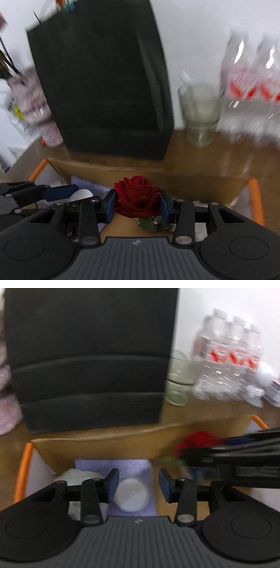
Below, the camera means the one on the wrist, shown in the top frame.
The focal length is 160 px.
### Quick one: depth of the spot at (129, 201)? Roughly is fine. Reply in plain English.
Maybe 120 mm.

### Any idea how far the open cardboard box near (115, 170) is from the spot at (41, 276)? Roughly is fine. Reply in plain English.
Looks like 186 mm.

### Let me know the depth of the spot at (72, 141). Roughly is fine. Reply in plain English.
It's 366 mm away.

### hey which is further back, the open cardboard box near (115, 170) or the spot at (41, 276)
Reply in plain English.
The open cardboard box near (115, 170) is the farther one.

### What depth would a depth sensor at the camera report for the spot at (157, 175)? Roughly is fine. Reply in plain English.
Roughly 193 mm.

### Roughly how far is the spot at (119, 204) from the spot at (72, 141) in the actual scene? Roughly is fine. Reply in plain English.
That's roughly 292 mm.

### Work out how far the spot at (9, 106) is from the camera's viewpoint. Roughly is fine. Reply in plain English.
Somewhere near 416 mm.

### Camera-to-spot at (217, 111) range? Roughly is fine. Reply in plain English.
261 mm, roughly.

